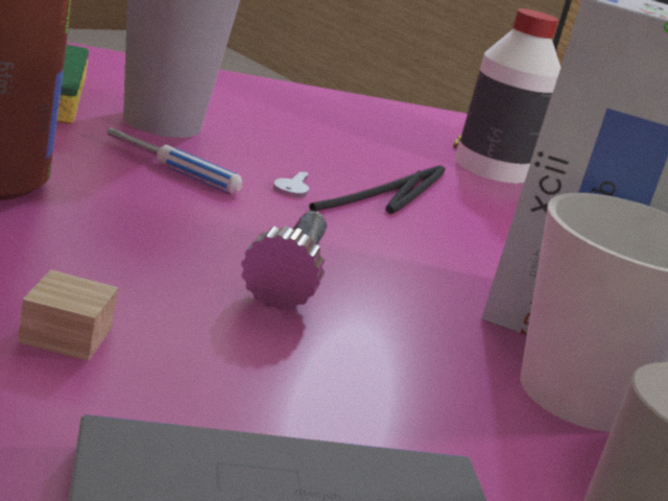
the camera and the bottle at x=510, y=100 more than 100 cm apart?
no
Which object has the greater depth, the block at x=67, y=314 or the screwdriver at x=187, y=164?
screwdriver
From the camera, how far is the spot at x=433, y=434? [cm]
43.5
